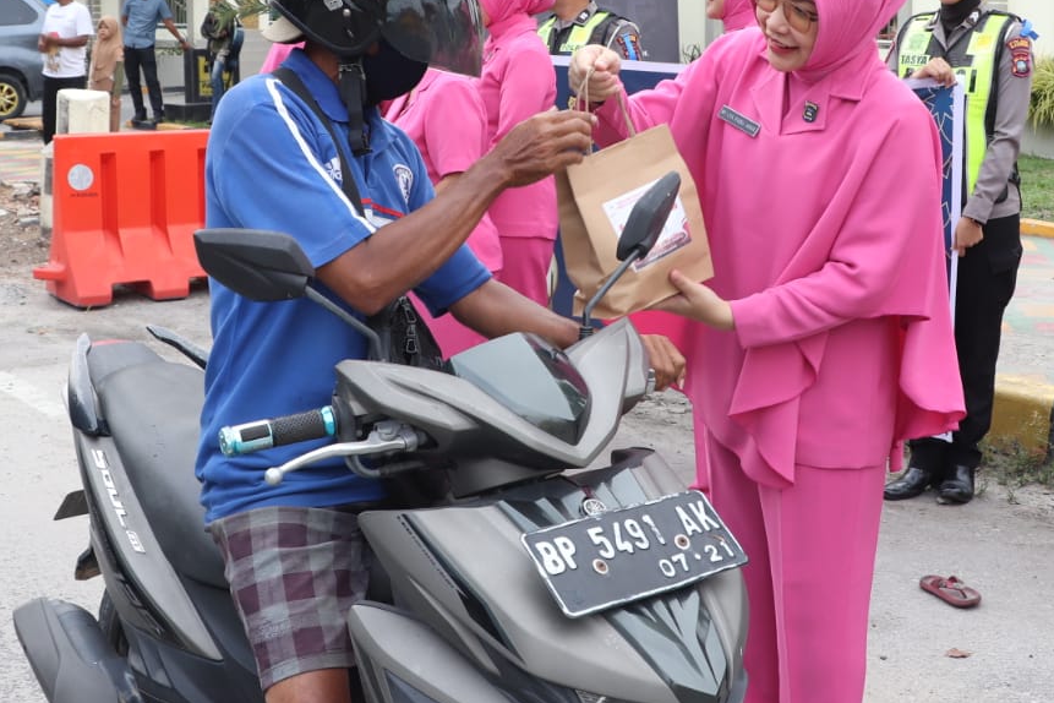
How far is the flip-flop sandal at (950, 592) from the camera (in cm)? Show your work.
Endpoints: (923, 575), (979, 606)
Real size ~ 19.0 cm
Size in pixels = sqrt((979 - 923)**2 + (606 - 575)**2) = 64 px
Focal length ~ 1540 px
Depth = focal length * real size / size in pixels = 1540 * 19.0 / 64 = 457.2 cm
